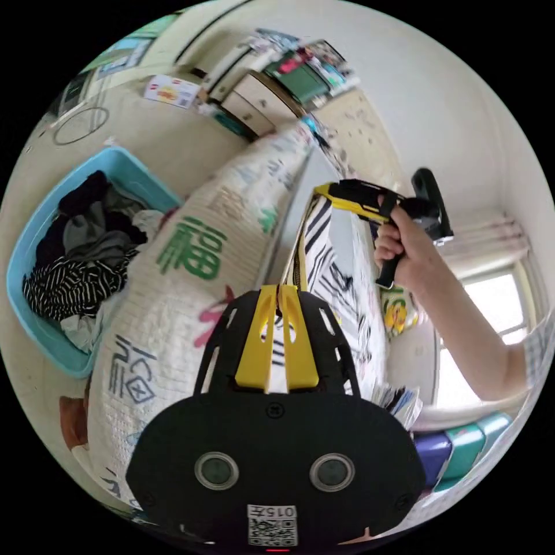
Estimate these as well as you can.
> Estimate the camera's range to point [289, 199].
392 millimeters
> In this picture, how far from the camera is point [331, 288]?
424 millimeters
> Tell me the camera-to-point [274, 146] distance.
427 millimeters
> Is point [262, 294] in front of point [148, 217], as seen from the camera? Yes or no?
yes
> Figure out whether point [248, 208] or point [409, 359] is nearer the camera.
point [248, 208]
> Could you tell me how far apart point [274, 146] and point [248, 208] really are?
345 millimeters
